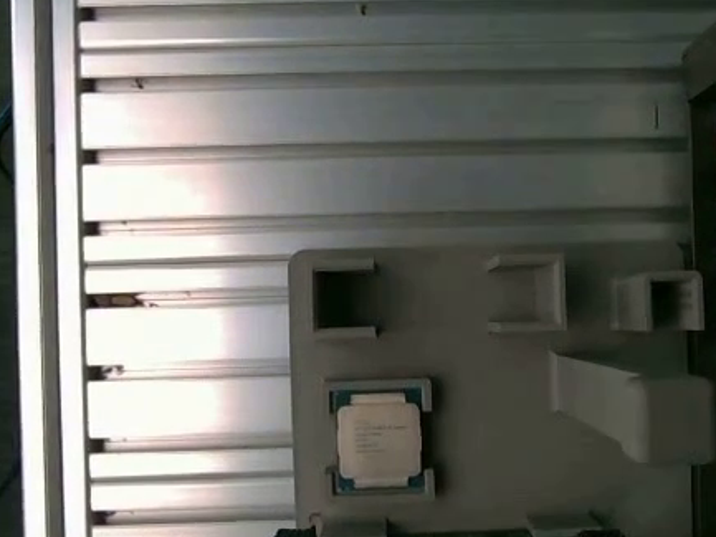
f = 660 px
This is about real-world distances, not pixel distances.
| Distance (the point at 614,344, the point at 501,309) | 6.5cm. |
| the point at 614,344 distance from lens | 34.6cm. |
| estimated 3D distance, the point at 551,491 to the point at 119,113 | 31.4cm. |
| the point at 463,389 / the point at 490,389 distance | 1.4cm. |
